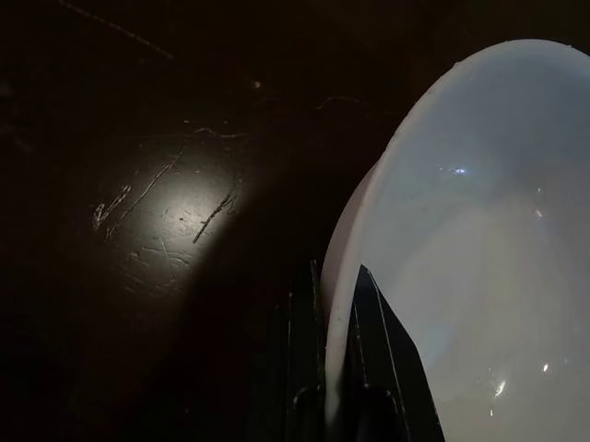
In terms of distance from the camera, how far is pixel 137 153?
10.6 cm

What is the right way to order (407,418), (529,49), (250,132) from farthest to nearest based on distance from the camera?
(250,132) → (529,49) → (407,418)

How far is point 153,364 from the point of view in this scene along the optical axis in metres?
0.100

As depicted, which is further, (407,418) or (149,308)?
(149,308)

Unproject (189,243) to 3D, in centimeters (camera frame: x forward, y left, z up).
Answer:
(10.8, 3.0, -0.7)

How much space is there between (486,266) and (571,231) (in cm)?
3.2

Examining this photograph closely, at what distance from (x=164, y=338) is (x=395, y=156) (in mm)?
77

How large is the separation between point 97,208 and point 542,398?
0.532 feet

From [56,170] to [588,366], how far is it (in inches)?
7.30

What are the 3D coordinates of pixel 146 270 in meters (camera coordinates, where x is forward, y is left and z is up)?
(0.103, 0.041, -0.014)

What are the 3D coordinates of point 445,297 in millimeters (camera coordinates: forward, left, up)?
(130, -53, -27)

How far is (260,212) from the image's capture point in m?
0.118

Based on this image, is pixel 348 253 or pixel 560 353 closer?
pixel 348 253

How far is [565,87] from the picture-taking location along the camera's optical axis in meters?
0.100

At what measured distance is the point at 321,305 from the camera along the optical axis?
7.5cm

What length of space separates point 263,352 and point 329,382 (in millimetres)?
14

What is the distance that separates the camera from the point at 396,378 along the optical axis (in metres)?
0.064

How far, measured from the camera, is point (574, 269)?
0.134m

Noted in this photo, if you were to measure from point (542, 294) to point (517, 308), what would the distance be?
11 mm

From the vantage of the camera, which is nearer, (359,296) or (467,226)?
(359,296)

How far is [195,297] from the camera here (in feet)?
0.350

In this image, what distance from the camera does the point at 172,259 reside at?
106 mm

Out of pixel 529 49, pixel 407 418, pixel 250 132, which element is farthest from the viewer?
pixel 250 132
